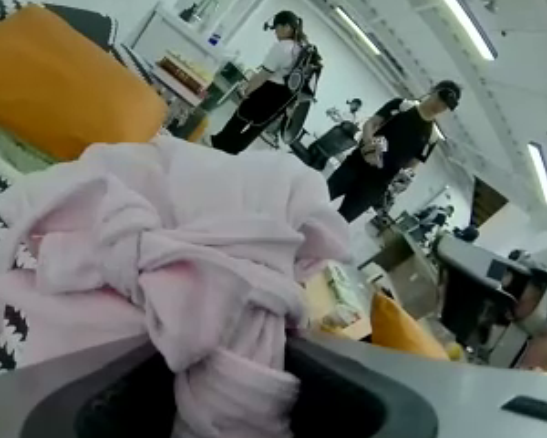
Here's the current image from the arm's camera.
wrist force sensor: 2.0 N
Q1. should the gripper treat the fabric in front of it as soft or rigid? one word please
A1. soft

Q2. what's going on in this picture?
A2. a gripper is up close to some bunched-up pale pink fabric, with people wearing headgear standing in a bright, cluttered workspace behind it.

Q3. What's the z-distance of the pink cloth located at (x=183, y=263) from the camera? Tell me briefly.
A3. I'd say 9.3 cm.

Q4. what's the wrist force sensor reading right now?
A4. it's reading 2.0 N.

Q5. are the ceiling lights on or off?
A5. the ceiling lights are on.

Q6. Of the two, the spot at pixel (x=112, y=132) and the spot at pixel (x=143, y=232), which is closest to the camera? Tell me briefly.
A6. That's the spot at pixel (x=143, y=232).

